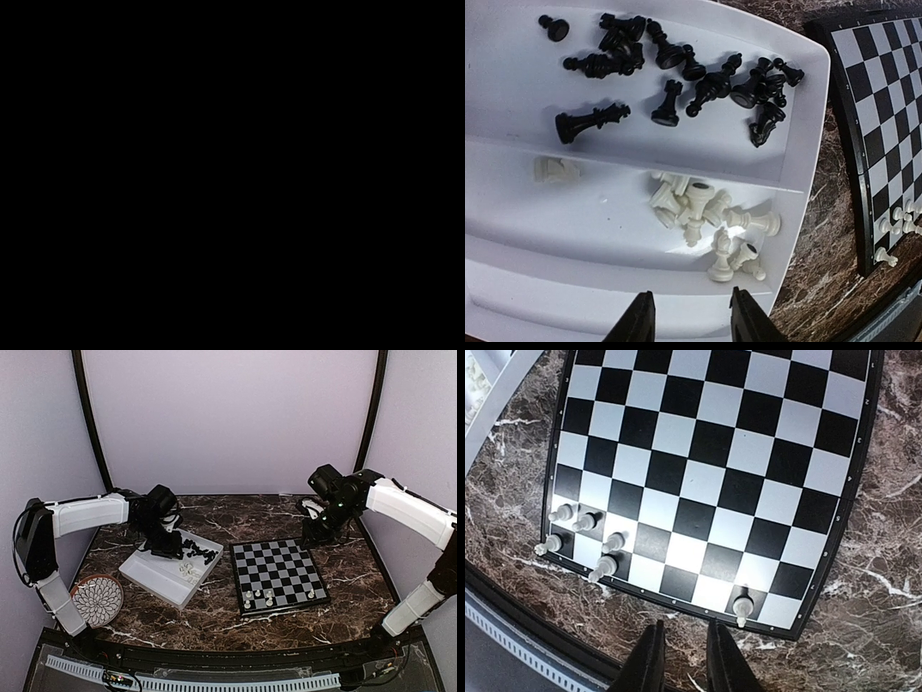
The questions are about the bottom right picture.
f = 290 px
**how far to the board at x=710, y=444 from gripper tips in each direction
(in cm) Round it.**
Right 2 centimeters, then up 2 centimeters, then forward 16 centimeters.

